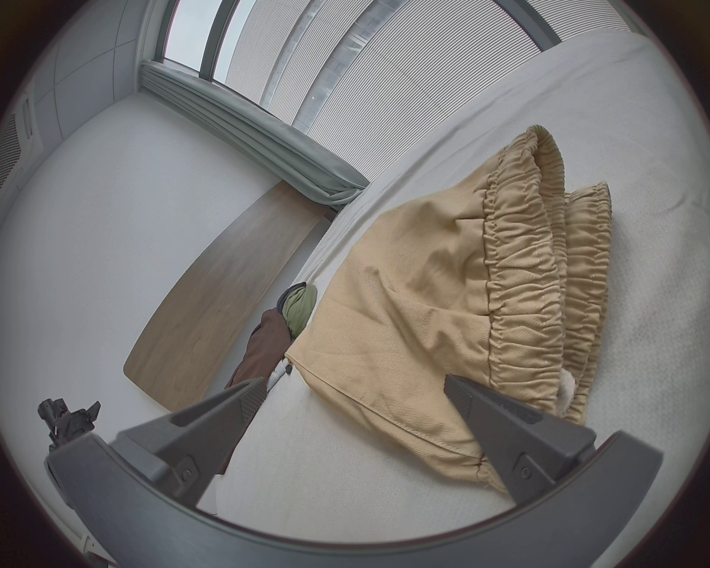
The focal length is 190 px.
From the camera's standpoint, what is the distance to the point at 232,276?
2.806 ft

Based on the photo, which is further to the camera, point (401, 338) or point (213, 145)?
point (213, 145)

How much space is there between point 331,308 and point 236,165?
145.0 centimetres

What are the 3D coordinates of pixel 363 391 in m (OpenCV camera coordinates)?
(0.006, 0.067, 0.112)

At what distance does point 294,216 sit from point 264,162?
0.445 m

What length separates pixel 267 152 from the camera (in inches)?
39.77

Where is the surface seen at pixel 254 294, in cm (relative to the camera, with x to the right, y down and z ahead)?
(-49.3, 5.0, 88.4)

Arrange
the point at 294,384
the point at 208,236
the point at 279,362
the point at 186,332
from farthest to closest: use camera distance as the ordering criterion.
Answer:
the point at 208,236 > the point at 186,332 > the point at 279,362 > the point at 294,384

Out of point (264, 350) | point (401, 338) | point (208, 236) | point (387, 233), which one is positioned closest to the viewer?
point (401, 338)

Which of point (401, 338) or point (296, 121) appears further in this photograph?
point (296, 121)

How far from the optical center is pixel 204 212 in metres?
0.877

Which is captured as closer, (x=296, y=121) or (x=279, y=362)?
(x=279, y=362)

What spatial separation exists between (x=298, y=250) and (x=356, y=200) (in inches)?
17.55

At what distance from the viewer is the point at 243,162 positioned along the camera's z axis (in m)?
1.099

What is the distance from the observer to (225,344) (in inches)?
29.29

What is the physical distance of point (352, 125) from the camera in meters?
0.913

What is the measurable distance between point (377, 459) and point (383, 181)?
847mm

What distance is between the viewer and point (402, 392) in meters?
0.100

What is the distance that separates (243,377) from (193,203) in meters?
1.067

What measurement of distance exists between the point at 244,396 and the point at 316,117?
53.71 inches

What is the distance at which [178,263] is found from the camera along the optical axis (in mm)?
736

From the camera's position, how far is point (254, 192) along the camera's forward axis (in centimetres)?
107.7

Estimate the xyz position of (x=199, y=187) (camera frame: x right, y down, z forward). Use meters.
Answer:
(-0.946, -0.591, 0.892)
